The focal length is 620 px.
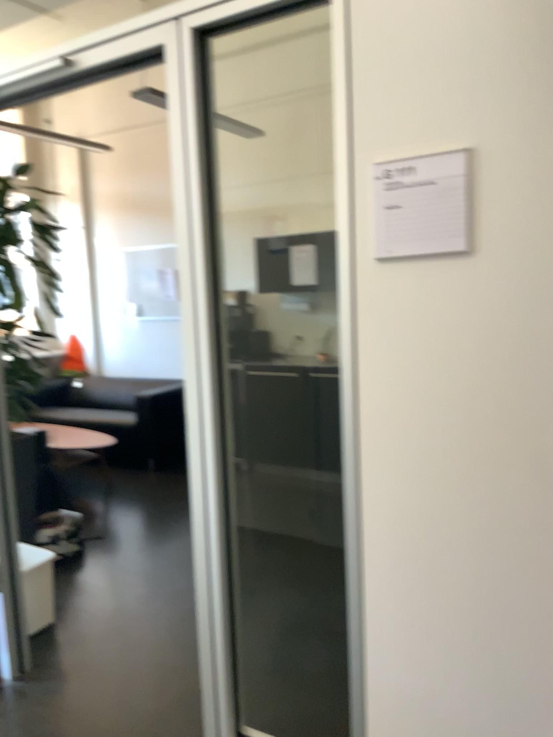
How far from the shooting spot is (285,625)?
2.69m

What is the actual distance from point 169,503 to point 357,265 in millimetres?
3285

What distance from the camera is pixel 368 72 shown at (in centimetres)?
138

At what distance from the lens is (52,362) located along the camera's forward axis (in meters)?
3.30

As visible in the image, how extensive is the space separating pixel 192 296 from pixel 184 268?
0.28 feet

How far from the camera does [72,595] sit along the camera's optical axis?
9.87ft

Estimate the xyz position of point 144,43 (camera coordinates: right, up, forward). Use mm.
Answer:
(-365, 882, 1701)

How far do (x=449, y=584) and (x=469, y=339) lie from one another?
56 centimetres

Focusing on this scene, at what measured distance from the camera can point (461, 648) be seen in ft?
4.69

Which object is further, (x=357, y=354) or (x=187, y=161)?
(x=187, y=161)

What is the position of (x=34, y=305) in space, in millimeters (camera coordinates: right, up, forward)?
(-1241, 312, 3182)

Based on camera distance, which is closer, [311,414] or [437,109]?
[437,109]

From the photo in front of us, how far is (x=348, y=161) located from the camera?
4.66 ft

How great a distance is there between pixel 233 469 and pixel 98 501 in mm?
2865

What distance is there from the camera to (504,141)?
4.12 feet

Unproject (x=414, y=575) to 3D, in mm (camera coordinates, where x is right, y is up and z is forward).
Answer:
(323, -493, 1466)

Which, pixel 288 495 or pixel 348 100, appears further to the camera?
pixel 288 495

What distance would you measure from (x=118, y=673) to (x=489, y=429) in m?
1.82

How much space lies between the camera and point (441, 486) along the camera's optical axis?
1.41 m

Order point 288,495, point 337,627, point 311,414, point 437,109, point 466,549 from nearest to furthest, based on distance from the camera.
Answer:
point 437,109 → point 466,549 → point 337,627 → point 288,495 → point 311,414

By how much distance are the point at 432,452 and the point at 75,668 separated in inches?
71.5

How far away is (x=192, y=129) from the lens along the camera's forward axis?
1.64 m

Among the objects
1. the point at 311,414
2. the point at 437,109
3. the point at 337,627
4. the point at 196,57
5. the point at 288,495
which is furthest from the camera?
the point at 311,414
